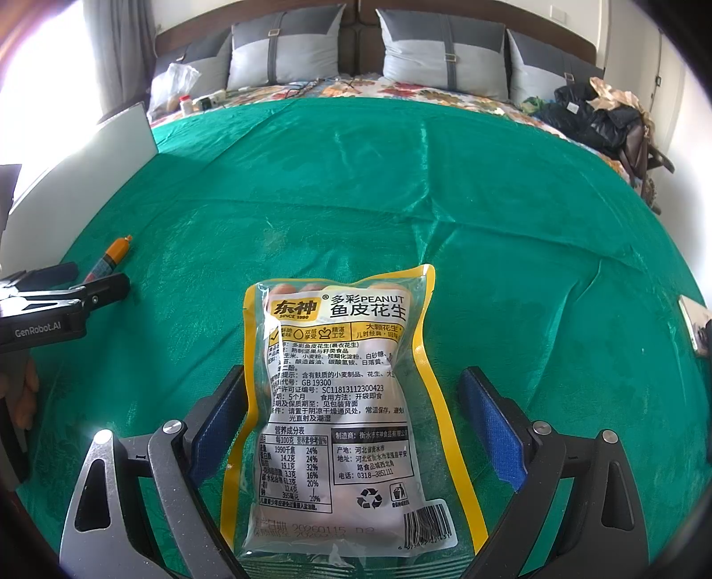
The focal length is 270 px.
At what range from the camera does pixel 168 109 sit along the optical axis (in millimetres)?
888

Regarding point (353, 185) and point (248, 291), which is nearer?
point (248, 291)

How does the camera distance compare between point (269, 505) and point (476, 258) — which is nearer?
point (269, 505)

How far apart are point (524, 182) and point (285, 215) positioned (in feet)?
0.763

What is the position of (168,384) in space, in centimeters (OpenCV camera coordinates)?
(-9.2, 4.5, 11.1)

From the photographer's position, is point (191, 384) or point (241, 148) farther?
point (241, 148)

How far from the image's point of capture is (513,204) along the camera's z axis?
0.638ft

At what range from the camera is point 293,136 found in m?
0.287

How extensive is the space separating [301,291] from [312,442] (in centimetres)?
6.6

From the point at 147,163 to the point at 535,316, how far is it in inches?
19.90

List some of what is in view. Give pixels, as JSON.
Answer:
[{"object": "yellow-edged clear peanut bag", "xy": [343, 401]}, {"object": "sausage", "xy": [114, 258]}]

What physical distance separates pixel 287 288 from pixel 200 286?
0.068 metres

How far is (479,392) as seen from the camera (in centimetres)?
8.9

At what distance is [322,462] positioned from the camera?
2.92 inches

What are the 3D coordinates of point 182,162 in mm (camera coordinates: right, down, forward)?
(-220, -172, 277)

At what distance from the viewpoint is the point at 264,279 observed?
150 millimetres

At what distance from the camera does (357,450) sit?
7.7cm

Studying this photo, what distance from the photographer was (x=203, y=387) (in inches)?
4.38
